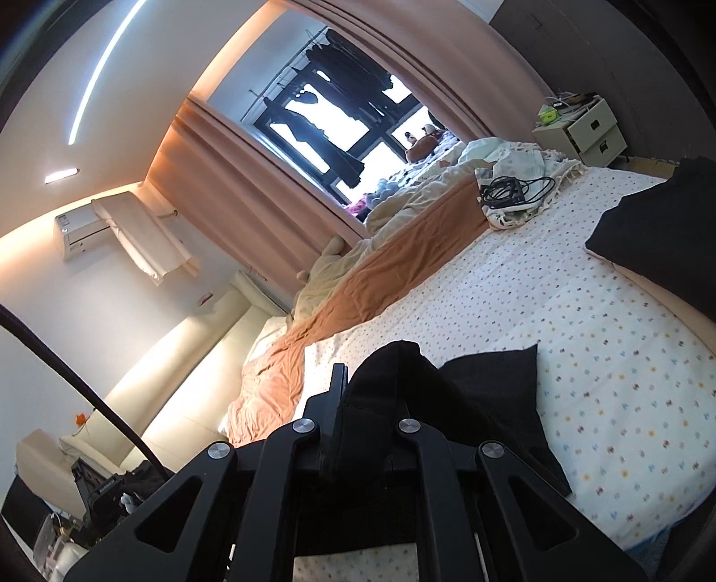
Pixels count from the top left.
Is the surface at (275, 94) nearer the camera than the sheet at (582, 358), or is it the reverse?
the sheet at (582, 358)
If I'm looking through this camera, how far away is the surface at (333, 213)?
about 6.0 ft
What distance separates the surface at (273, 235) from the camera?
about 6.6 ft
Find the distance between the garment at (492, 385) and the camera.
about 1.3 ft
